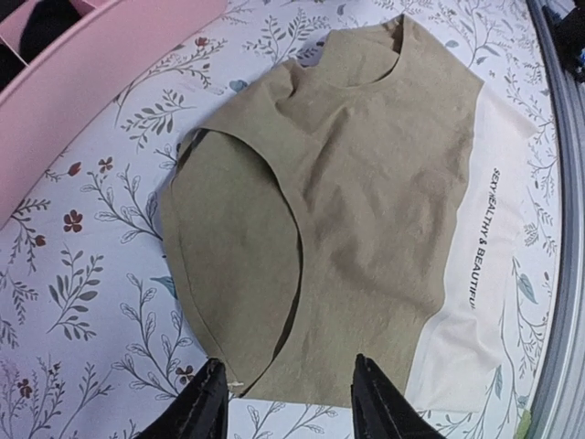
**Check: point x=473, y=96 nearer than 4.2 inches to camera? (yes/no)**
no

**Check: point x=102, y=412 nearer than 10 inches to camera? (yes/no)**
yes

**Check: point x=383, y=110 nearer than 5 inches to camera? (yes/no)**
no

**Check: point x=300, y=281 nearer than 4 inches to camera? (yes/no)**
no

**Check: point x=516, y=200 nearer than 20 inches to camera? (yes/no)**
yes

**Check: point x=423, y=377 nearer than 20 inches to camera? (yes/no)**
yes

